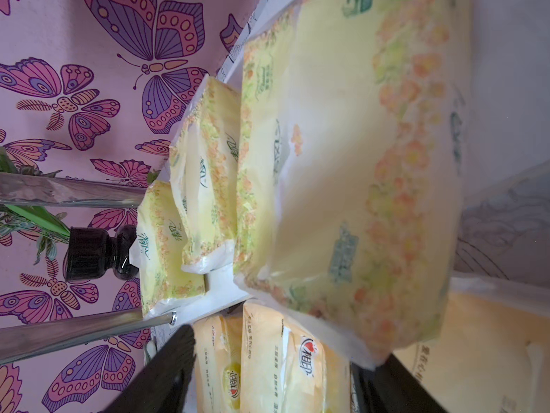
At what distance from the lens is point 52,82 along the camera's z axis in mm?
418

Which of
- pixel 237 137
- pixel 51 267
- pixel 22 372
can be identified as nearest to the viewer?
pixel 237 137

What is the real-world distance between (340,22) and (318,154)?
44mm

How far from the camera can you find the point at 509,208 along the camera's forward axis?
12.1 cm

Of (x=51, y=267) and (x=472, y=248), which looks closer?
(x=472, y=248)

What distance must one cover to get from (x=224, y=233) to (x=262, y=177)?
4.6 cm

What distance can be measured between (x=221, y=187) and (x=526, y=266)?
0.17m

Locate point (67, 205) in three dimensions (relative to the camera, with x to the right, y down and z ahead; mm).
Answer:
(-270, -2, 304)

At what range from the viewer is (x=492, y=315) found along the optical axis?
0.09 m

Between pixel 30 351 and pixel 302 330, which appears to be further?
pixel 30 351

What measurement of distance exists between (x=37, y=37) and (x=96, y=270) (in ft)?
1.17

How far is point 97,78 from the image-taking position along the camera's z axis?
0.43 metres

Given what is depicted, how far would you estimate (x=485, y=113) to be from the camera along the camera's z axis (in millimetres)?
85

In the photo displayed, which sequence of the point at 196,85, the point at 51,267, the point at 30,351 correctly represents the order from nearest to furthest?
1. the point at 30,351
2. the point at 196,85
3. the point at 51,267

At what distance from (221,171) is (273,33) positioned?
7.9 cm

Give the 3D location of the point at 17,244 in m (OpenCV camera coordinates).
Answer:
(-0.647, 0.090, 0.587)

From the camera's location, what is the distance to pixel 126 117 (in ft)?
1.69

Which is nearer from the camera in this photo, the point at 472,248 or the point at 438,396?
the point at 438,396

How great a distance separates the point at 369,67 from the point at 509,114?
0.167ft

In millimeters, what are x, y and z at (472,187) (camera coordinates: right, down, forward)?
(73, -7, 87)

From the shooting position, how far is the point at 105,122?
0.52m

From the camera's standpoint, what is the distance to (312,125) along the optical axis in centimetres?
8.9

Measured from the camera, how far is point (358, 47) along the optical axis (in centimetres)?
7.9
